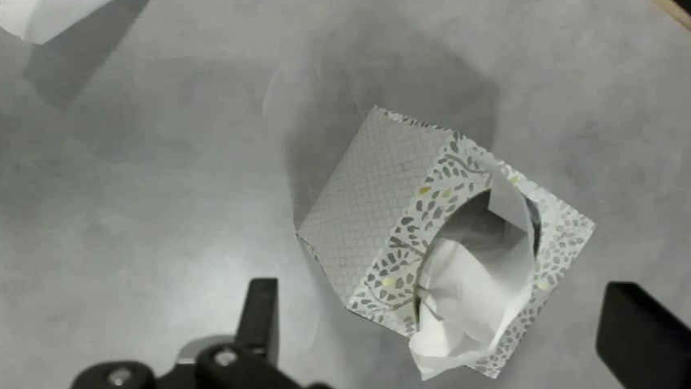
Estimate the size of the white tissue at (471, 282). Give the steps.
Actual size ≈ 10.9 cm
Edge pixels: (416, 364), (526, 203)
Size in pixels = sqrt((526 - 416)^2 + (364 - 203)^2) = 195 px
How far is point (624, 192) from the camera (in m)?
0.502
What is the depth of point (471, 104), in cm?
44.2
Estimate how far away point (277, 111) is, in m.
0.407
